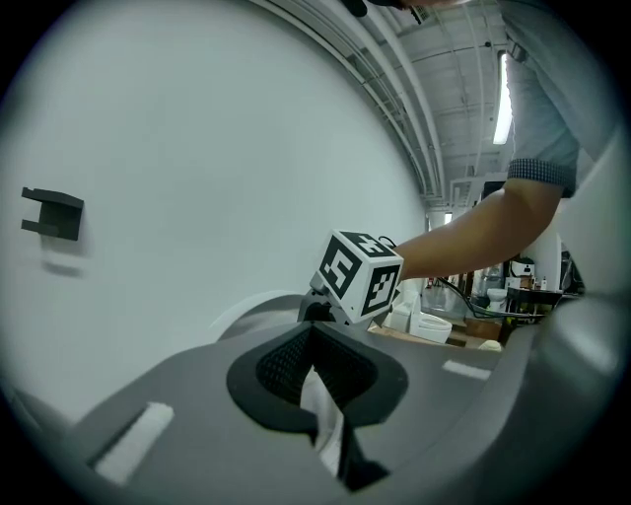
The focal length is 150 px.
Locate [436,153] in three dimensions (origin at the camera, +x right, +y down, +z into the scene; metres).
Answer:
(1.393, -1.144, 1.236)

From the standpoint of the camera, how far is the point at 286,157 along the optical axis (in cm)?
44.0

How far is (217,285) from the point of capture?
0.33 metres

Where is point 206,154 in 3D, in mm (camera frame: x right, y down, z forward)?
(-267, -243, 280)

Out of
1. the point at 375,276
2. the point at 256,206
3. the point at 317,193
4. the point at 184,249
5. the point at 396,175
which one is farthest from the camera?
the point at 396,175

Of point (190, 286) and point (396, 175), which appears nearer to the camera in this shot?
point (190, 286)

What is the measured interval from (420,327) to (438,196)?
2336mm

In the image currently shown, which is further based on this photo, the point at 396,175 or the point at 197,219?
the point at 396,175

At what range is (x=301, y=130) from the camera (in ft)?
1.55

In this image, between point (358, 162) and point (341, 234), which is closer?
point (341, 234)

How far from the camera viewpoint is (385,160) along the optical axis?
3.388ft

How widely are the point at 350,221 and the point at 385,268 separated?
0.61 m

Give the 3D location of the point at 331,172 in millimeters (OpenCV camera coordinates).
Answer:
(74, -356, 606)

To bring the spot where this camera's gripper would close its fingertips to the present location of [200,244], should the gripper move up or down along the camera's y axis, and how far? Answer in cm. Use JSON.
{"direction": "up", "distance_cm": 7.4}

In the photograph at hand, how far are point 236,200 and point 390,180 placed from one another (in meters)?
1.24

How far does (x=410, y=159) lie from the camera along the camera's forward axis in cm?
153.6

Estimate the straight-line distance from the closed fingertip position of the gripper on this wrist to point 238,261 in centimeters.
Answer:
33.0

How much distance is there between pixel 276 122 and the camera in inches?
15.67

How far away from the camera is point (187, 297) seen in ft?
0.91

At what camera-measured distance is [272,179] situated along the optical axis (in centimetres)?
41.5

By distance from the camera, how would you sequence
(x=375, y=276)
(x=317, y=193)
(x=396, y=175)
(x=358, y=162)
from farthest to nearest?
(x=396, y=175), (x=358, y=162), (x=317, y=193), (x=375, y=276)

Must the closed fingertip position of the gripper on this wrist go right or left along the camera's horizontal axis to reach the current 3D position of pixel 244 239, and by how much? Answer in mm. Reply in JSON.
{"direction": "left", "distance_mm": 195}

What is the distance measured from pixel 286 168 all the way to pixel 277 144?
0.09 metres

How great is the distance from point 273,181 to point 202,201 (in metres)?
0.21

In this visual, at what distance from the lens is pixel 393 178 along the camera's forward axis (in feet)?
3.84

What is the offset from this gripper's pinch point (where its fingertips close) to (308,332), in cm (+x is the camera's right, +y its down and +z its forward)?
(-1.3, 0.3, -1.2)

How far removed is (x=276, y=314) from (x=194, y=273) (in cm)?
22.5
